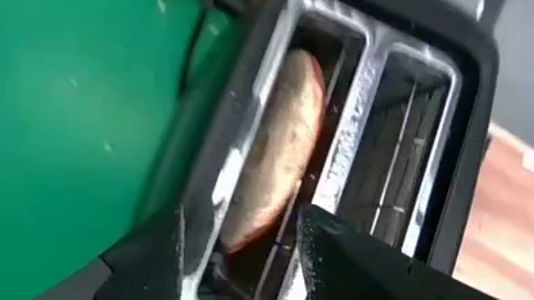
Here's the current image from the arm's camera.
the round toast at column 273, row 150 lateral offset from jaws ... right 18 millimetres
the round toast at column 273, row 150 approach-axis distance ahead of gripper ... 68 millimetres
